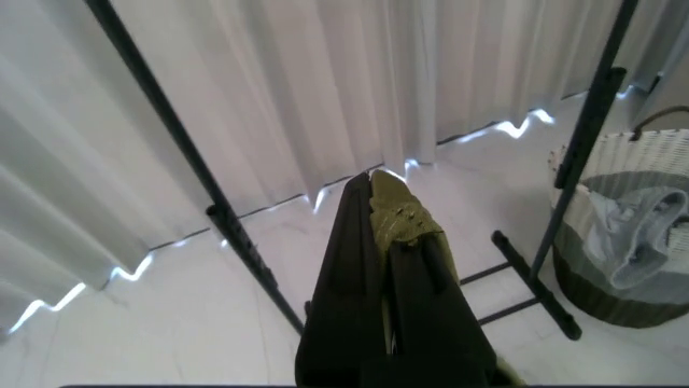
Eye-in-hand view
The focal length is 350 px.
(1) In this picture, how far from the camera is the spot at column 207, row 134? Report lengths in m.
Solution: It's about 1.231 m away.
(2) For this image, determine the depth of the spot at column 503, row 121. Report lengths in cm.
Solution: Estimated at 163.8 cm.
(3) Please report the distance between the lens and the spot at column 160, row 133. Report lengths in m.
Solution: Looks like 1.132 m.
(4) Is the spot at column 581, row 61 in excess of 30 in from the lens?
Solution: Yes.
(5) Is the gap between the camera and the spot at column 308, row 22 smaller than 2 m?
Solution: Yes.
